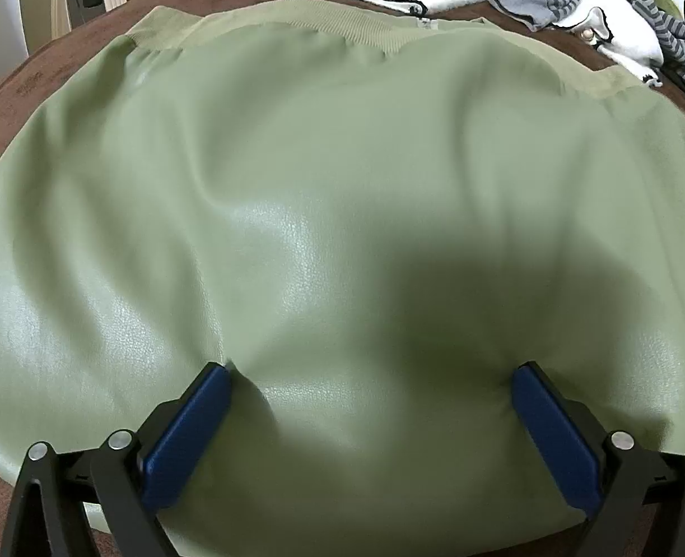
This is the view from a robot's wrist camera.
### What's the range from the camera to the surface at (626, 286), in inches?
Approximately 4.3 in

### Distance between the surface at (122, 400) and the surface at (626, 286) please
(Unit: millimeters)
Approximately 204 mm

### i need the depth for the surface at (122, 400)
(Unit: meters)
Approximately 0.100 m

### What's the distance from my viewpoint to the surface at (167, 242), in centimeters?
Approximately 12.2 cm

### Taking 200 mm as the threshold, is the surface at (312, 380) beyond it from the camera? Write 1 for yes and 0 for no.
0

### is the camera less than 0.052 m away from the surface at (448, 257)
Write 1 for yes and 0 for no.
0

